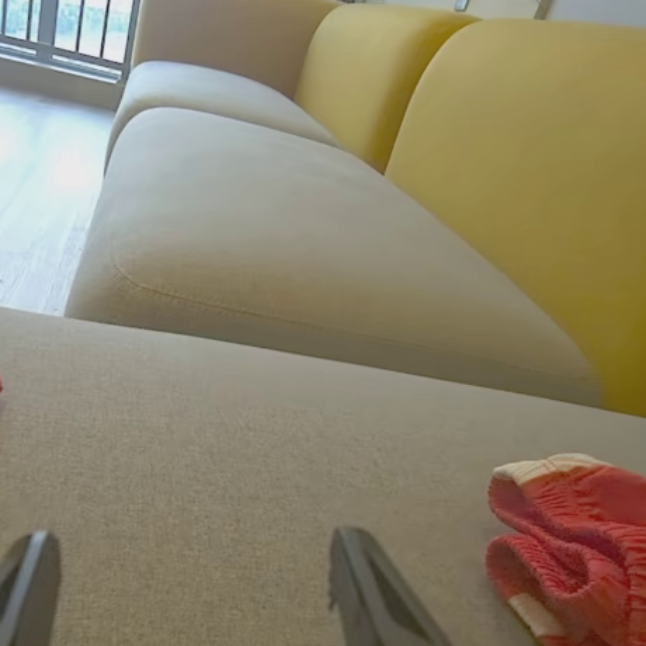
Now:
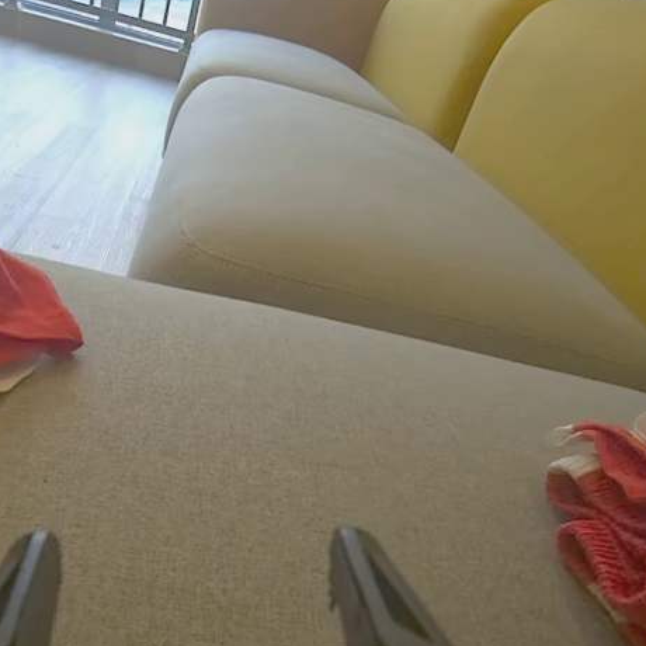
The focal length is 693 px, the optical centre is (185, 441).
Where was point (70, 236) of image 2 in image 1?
[13, 270]
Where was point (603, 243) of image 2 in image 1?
[528, 257]
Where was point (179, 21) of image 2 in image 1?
[115, 53]
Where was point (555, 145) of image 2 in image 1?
[479, 164]
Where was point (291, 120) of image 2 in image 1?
[224, 149]
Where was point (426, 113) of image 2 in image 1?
[357, 137]
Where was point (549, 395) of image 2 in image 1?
[471, 413]
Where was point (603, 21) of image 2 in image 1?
[516, 45]
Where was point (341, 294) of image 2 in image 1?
[275, 320]
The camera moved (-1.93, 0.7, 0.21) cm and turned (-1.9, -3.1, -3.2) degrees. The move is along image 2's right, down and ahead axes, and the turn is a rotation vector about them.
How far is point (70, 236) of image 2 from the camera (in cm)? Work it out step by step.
Match in image 1: (13, 270)
Lens distortion: small
Corrected for the turn = (13, 270) rotated by (1.9, 3.1, 3.2) degrees = (61, 239)
Disparity in x = 61 − 70 = -9 px, too small to triangulate
Depth ≈ 144.3 cm
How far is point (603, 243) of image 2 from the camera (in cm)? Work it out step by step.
Match in image 1: (528, 257)
Lens distortion: too large to triangulate
Depth ≈ 90.1 cm
